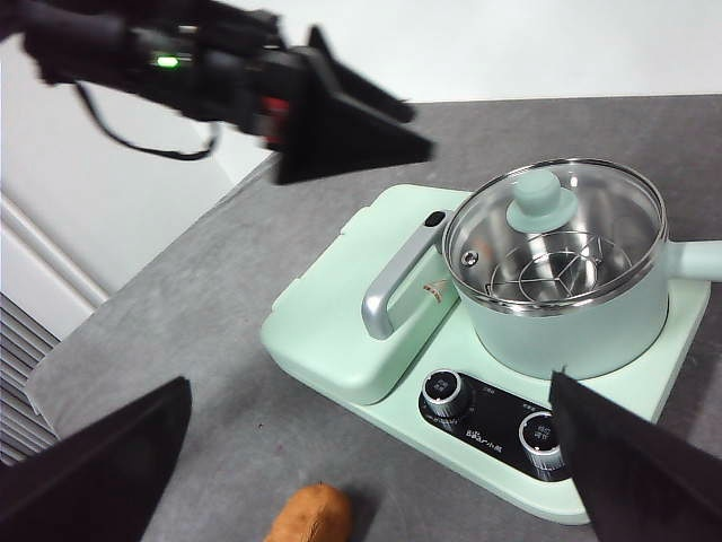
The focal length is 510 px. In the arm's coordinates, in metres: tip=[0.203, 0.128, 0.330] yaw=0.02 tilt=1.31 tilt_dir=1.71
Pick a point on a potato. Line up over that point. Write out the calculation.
Potato: at (317, 513)
Spot straight below the gripper: below the image
Offset right in the image ≈ -0.158 m
Offset up in the image ≈ 0.122 m
Image right, in the arm's axes = (cos(yaw), sin(yaw)) = (cos(0.02), sin(0.02)) = (1.000, 0.020)
Image up, in the arm's axes = (-sin(yaw), cos(yaw)) = (-0.020, 1.000)
Move = offset right * image right + offset up * image up = -0.158 * (1.000, 0.020) + 0.122 * (-0.020, 1.000) = (-0.160, 0.119) m
New position = tip + move = (0.203, 0.128) + (-0.160, 0.119) = (0.043, 0.247) m
Length of the move = sqrt((-0.160)^2 + 0.119^2) = 0.199 m
Lined up to begin with (within 0.02 m)? 0.199 >= 0.02, so no
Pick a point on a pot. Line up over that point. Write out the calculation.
Pot: at (562, 259)
Spot straight below the gripper: below the image
Offset right in the image ≈ 0.078 m
Offset up in the image ≈ 0.223 m
Image right, in the arm's axes = (cos(yaw), sin(yaw)) = (cos(0.02), sin(0.02)) = (1.000, 0.020)
Image up, in the arm's axes = (-sin(yaw), cos(yaw)) = (-0.020, 1.000)
Move = offset right * image right + offset up * image up = 0.078 * (1.000, 0.020) + 0.223 * (-0.020, 1.000) = (0.074, 0.225) m
New position = tip + move = (0.203, 0.128) + (0.074, 0.225) = (0.277, 0.353) m
Length of the move = sqrt(0.074^2 + 0.225^2) = 0.237 m
Lined up to begin with (within 0.02 m)? 0.237 >= 0.02, so no
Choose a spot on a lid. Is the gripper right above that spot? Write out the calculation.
Lid: at (557, 236)
Spot straight below the gripper: below the image
Offset right in the image ≈ 0.081 m
Offset up in the image ≈ 0.231 m
Image right, in the arm's axes = (cos(yaw), sin(yaw)) = (cos(0.02), sin(0.02)) = (1.000, 0.020)
Image up, in the arm's axes = (-sin(yaw), cos(yaw)) = (-0.020, 1.000)
Move = offset right * image right + offset up * image up = 0.081 * (1.000, 0.020) + 0.231 * (-0.020, 1.000) = (0.076, 0.233) m
New position = tip + move = (0.203, 0.128) + (0.076, 0.233) = (0.279, 0.361) m
Length of the move = sqrt(0.076^2 + 0.233^2) = 0.245 m
Lined up (within 0.02 m)? 0.245 >= 0.02, so no
